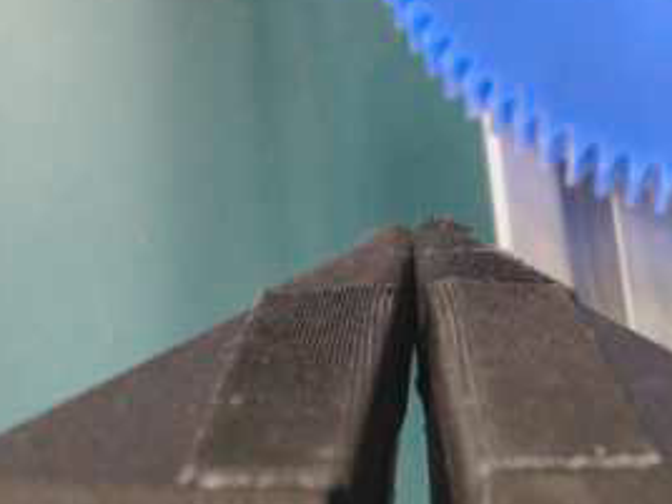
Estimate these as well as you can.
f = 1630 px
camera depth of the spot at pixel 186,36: 11.6 inches
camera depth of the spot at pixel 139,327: 11.1 inches
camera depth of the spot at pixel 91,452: 3.7 inches
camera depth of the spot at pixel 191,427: 3.9 inches
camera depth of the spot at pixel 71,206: 11.4 inches
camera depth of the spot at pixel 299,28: 11.5 inches
